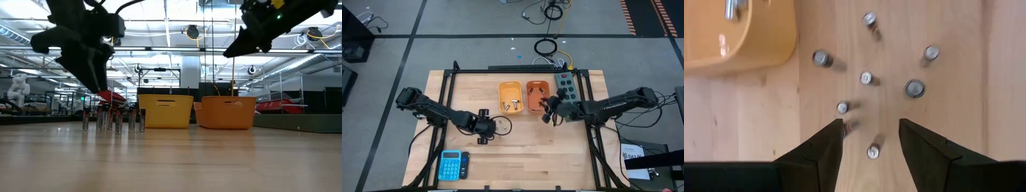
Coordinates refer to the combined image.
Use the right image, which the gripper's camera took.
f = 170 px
Q: in the gripper's frame, how should the end effector translate to align with the batteries at pixel <867, 78>, in millimetres? Use a full sentence. For a straight-on approach to the batteries at pixel <867, 78>, shift the end effector 2 millimeters to the left and 23 millimeters up.
Project the fingertip-to-batteries at pixel <867, 78> vector onto the approach axis: how long is it, in millimetres? Use a full sentence. Along where the gripper points, the separation between its tips and the batteries at pixel <867, 78> is 39 millimeters.
